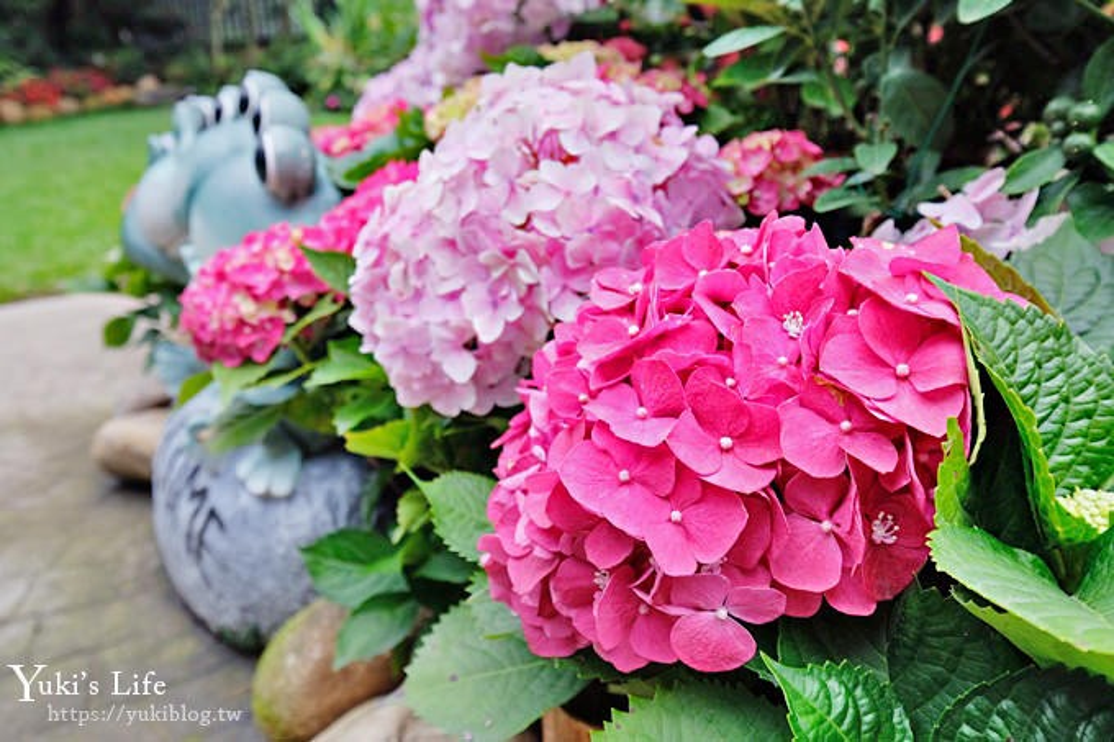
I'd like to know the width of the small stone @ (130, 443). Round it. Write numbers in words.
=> six centimetres
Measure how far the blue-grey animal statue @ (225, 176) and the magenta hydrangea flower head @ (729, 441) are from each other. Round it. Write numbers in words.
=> forty-seven centimetres
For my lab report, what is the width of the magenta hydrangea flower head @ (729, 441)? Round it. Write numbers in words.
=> twenty centimetres
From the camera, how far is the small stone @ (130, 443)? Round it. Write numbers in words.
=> one hundred six centimetres
